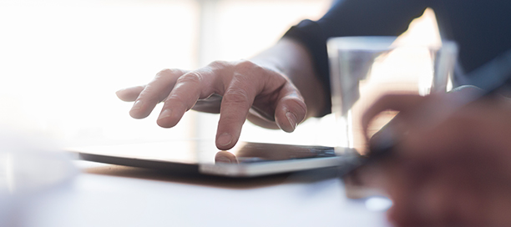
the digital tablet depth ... 33.1 cm
